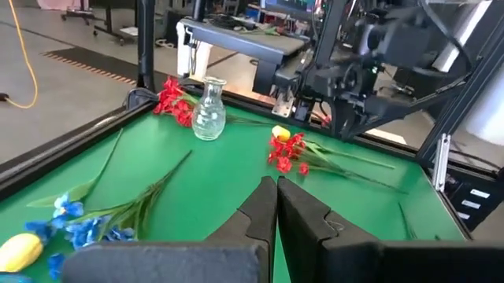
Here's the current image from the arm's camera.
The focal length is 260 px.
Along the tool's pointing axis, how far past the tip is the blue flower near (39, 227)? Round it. 14 centimetres
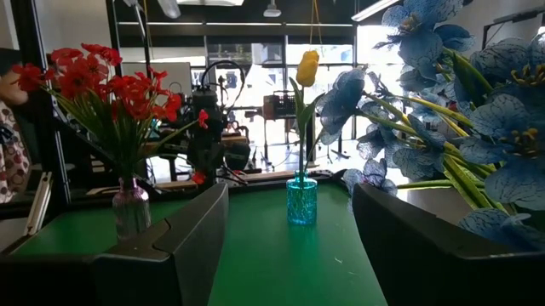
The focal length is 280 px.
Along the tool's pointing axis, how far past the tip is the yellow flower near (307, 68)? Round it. 37 centimetres
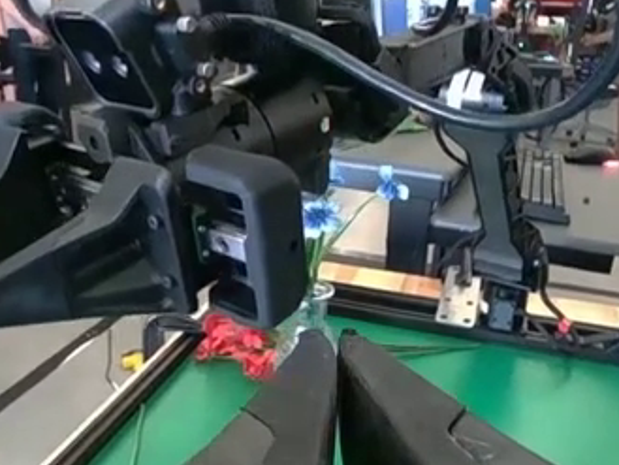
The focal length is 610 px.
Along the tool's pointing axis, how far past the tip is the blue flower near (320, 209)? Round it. 37 centimetres
